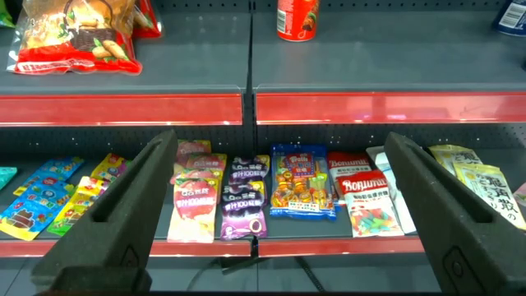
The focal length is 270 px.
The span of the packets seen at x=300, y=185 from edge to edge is 149 mm.
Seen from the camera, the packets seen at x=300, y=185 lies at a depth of 683 mm.
